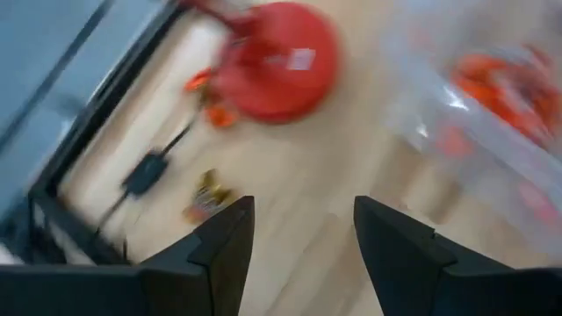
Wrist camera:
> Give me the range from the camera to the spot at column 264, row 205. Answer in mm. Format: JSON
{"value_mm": 313}
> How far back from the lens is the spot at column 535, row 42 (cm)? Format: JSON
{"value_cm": 29.9}
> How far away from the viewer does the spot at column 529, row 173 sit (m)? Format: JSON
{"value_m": 0.146}
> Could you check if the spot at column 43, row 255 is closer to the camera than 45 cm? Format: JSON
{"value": true}
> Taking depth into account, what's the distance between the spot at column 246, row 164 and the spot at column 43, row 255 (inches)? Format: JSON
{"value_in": 10.1}
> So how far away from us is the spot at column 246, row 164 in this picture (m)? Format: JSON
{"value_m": 0.327}
